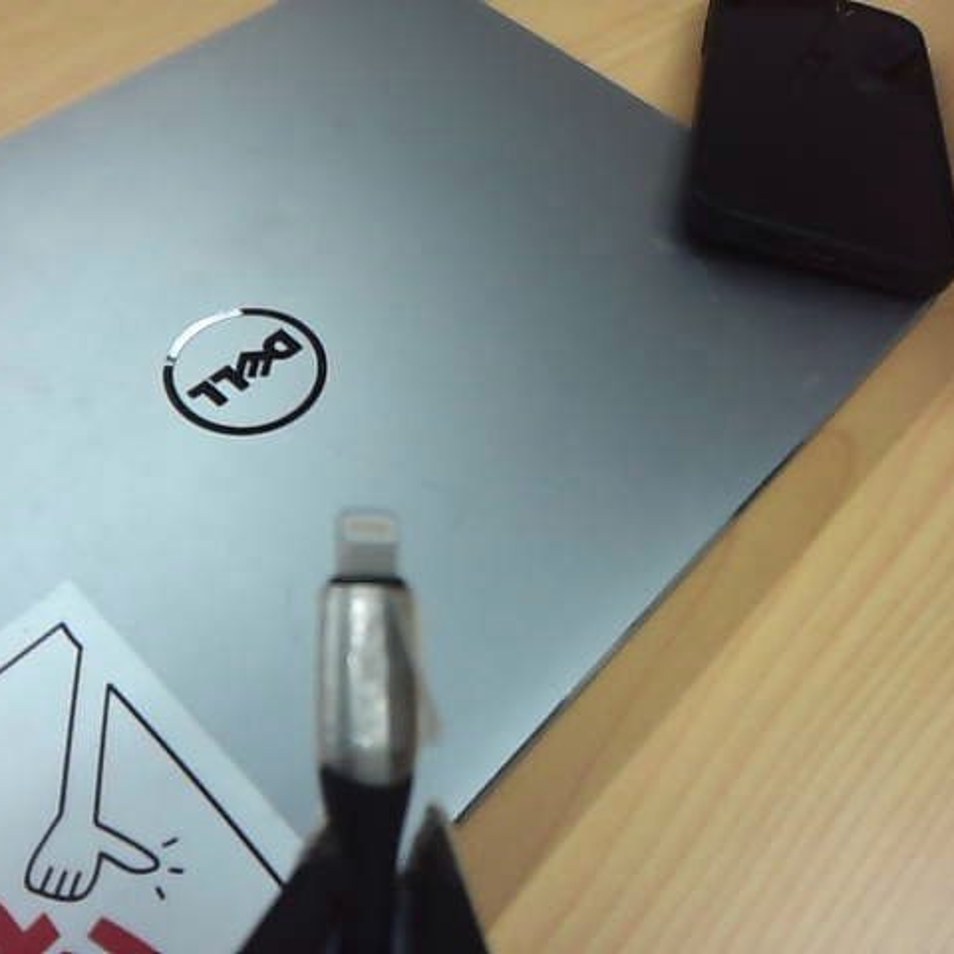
(1) From the jaws, how far left or right is the phone located at <821, 169>, in centimetres? Write numbers in words.
Solution: Right by eleven centimetres
(2) In which lateral direction, left or right, does the silver laptop located at <348, 257> sit relative to the gripper?
Solution: Left
(3) Report the depth value at the silver laptop located at <348, 257>. Use centimetres. Write numbers in words.
Solution: Twenty-five centimetres
(4) what depth is the phone located at <821, 169> at
Use centimetres. Write numbers in words.
Solution: Twenty-six centimetres
